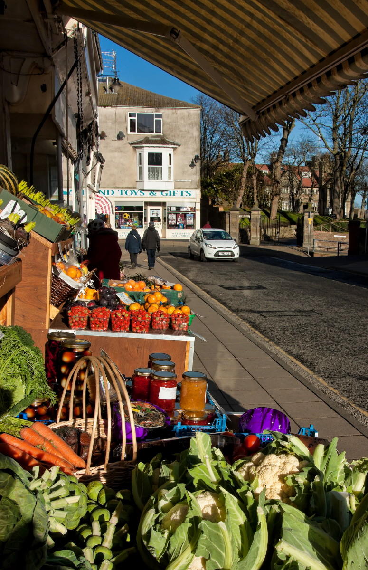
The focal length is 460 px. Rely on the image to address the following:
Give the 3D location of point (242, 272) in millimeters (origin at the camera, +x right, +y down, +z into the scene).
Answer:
(2336, -499, 18375)

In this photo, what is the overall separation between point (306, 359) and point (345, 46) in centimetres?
507

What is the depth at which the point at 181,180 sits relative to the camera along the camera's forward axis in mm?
41219

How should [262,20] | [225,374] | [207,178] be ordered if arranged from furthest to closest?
[207,178], [225,374], [262,20]

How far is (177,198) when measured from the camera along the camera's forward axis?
4138 cm

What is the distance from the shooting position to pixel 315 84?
3570mm

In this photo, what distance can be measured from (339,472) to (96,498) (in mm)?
1087

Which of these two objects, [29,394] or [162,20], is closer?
[29,394]

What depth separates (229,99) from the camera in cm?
469

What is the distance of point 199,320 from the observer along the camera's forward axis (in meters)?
9.80

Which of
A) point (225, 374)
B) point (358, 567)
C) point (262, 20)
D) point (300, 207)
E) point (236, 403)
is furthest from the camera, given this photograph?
point (300, 207)

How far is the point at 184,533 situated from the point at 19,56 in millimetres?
6653

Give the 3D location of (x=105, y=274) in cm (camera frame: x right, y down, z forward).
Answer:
(-131, -18, 770)

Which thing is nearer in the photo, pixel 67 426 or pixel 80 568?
pixel 80 568

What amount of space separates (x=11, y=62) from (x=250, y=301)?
7.97 metres

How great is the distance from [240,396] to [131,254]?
13997 mm

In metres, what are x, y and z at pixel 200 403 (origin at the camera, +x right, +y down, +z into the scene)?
(0.12, 0.86, 3.37)

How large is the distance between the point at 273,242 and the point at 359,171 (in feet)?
111

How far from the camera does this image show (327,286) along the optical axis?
15.1m

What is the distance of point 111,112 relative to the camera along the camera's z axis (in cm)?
3988

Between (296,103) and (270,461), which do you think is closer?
(270,461)

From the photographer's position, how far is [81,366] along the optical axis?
2871 mm

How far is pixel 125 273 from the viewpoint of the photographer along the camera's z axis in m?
16.3
